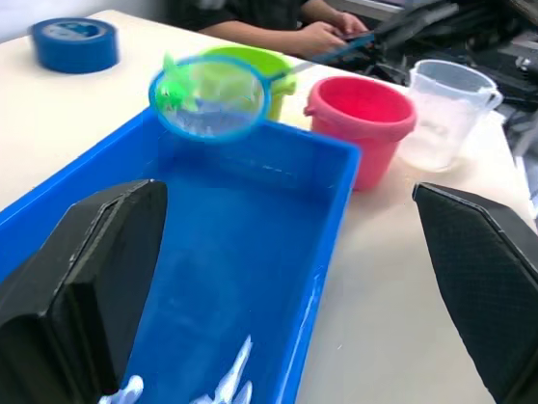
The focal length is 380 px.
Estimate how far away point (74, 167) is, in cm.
25.6
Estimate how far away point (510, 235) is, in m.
0.07
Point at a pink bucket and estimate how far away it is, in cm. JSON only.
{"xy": [344, 117], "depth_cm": 33.6}
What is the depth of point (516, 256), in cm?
6.2
